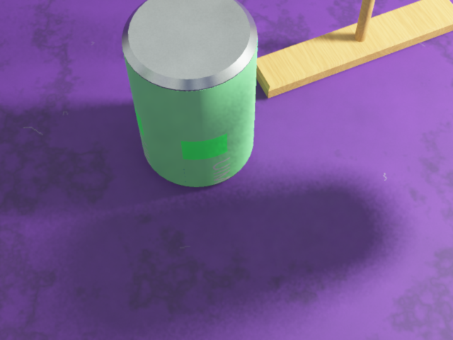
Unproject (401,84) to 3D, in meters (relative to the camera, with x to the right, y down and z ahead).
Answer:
(0.124, -0.060, 0.496)

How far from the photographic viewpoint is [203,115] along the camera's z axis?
38.3cm

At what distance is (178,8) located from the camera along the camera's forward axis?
38.6cm

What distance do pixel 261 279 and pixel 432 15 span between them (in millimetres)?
240

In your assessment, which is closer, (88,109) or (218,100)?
(218,100)

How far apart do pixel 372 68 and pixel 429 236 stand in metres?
0.136

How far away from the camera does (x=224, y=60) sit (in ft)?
1.204

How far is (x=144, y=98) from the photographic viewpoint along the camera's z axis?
0.385m

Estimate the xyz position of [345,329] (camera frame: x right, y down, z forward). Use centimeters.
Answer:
(6.9, 9.2, 40.4)

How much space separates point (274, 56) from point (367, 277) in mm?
170

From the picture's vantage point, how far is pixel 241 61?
1.209ft

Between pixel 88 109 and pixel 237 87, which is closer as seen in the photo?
pixel 237 87

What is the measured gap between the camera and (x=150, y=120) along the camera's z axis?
0.400m

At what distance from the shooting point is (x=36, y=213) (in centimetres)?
44.6

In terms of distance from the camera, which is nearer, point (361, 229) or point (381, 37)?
point (361, 229)

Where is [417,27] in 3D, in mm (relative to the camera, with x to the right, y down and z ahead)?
(139, -103, 507)

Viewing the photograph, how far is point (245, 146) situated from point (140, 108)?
75 mm

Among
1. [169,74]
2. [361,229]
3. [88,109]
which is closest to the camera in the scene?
[169,74]

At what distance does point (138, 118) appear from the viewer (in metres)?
0.421

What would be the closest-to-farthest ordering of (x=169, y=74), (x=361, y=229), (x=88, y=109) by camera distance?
(x=169, y=74)
(x=361, y=229)
(x=88, y=109)

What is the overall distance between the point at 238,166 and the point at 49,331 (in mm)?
152

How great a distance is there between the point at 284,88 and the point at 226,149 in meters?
0.088

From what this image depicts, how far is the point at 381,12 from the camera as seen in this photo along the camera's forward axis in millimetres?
531
